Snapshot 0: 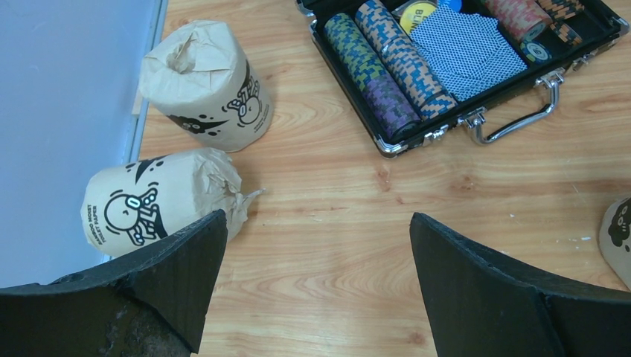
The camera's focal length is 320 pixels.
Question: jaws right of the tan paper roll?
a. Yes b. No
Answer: a. Yes

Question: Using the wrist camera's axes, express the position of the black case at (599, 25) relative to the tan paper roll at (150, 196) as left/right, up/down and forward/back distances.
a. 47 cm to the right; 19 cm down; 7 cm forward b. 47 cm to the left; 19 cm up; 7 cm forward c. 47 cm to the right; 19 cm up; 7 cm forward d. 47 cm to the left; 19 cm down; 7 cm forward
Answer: c. 47 cm to the right; 19 cm up; 7 cm forward

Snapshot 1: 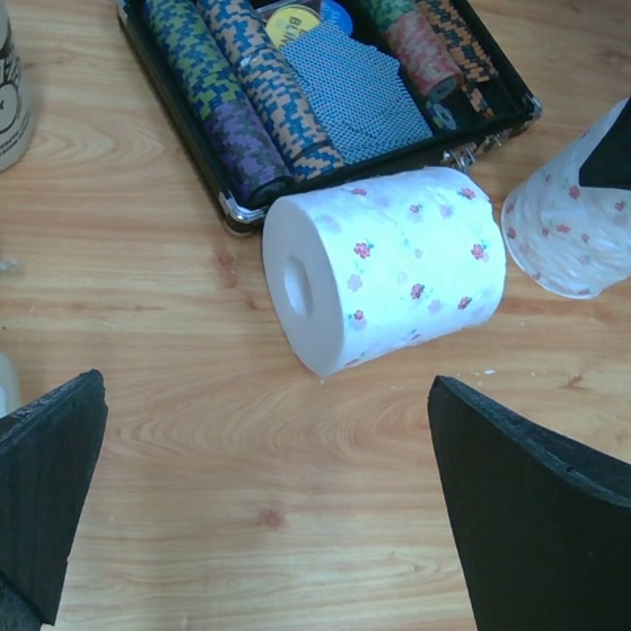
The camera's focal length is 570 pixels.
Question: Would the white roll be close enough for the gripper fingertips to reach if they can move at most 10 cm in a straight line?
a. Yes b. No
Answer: b. No

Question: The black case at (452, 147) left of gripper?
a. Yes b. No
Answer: b. No

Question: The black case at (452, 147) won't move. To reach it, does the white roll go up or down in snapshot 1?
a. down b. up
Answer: b. up

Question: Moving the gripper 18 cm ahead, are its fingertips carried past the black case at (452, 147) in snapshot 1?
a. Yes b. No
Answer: b. No

